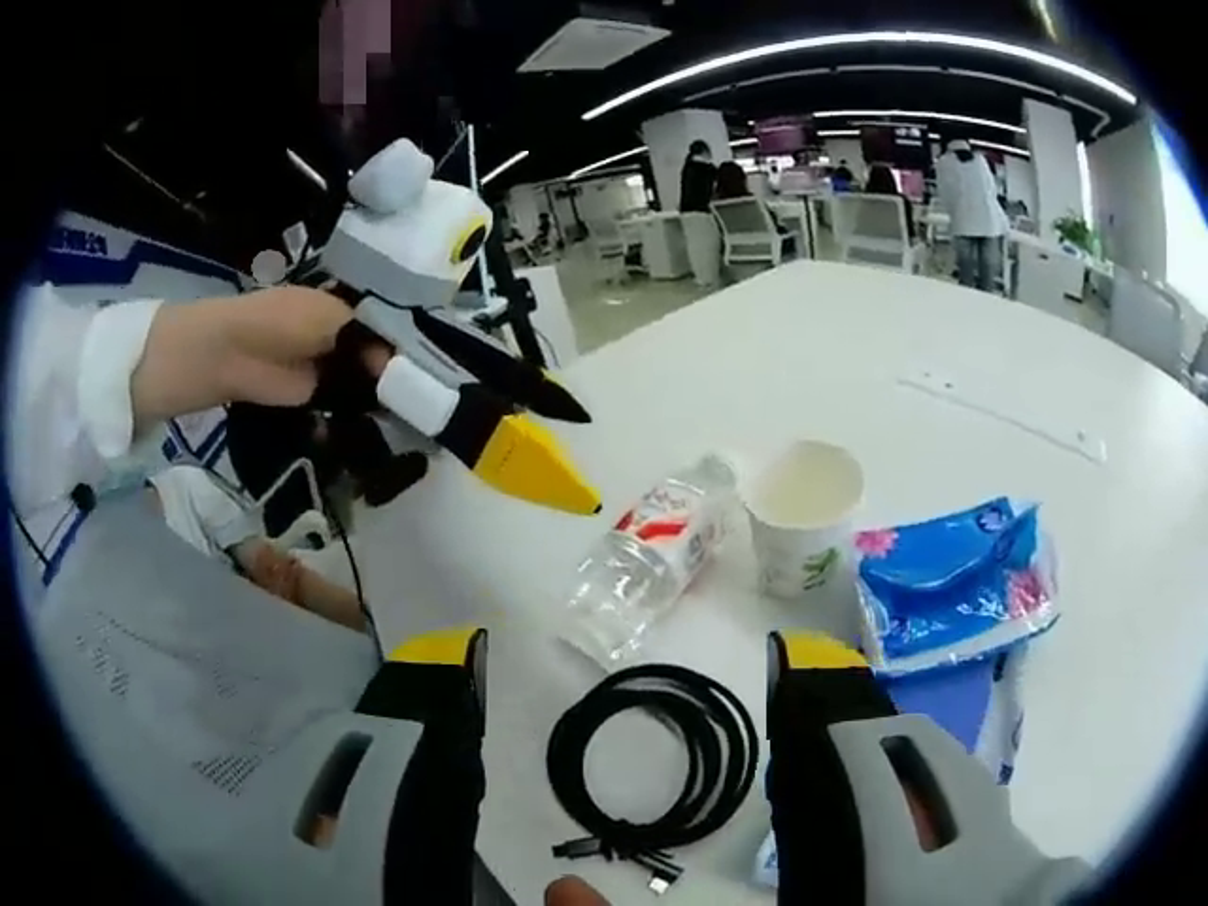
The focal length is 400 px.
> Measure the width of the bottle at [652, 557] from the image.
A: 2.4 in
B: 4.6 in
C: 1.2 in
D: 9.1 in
A
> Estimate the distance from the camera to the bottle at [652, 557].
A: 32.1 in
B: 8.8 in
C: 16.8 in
B
